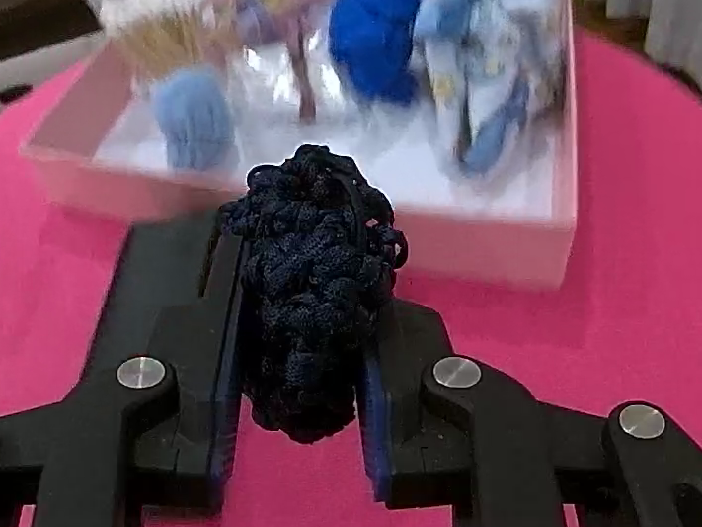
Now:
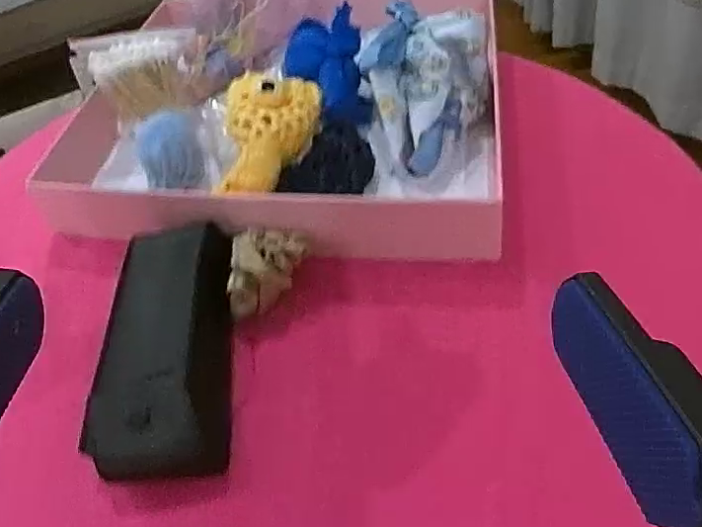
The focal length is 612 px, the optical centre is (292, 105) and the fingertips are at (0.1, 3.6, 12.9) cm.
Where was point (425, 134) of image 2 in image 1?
[485, 125]
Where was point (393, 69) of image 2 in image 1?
[452, 42]
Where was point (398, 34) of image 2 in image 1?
[461, 0]
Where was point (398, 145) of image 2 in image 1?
[452, 135]
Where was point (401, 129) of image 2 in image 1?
[457, 115]
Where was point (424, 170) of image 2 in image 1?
[480, 167]
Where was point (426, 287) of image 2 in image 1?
[477, 313]
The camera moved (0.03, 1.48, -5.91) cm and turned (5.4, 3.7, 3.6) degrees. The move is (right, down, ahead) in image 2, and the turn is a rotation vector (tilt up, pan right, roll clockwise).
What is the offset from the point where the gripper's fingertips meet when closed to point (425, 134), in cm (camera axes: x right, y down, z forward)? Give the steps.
Match in image 1: (485, 125)
Lens distortion: small
With the camera's turn undone = (485, 125) rotated by (-5.4, -3.7, -3.6) degrees = (446, 171)
Disparity in y = 171 - 134 = 37 px
Pixels from centre = 171 - 105 = 66 px
Depth = (focal length * move down - pixels from centre * move ahead) / disparity = (612 * 1.48 - 66 * (-5.91)) / 37 = (905.76 - (-390.06)) / 37 = 1295.82 / 37 = 35.0 cm
Right of the camera = (x - centre x) * depth / focal length = (425 - 292) * 35.0 / 612 = 7.6 cm
Down from the camera = (y - centre y) * depth / focal length = (134 - 105) * 35.0 / 612 = 1.7 cm
From the fingertips = (right, down, depth) - fingertips = (7.6, 1.7, 35.0) - (0.1, 3.6, 12.9) = (7.5, -1.9, 22.1) cm
Between the fingers? no
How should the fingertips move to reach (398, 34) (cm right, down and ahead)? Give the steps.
Match in image 1: (461, 0)
Lens distortion: too large to triangulate
Depth by eye ≈ 37.3 cm
Right of the camera = (x - centre x) * depth / focal length = (398 - 292) * 37.3 / 612 = 6.5 cm
Down from the camera = (y - centre y) * depth / focal length = (34 - 105) * 37.3 / 612 = -4.3 cm
From the fingertips = (right, down, depth) - fingertips = (6.5, -4.3, 37.3) - (0.1, 3.6, 12.9) = (6.4, -7.9, 24.4) cm
Between the fingers? no
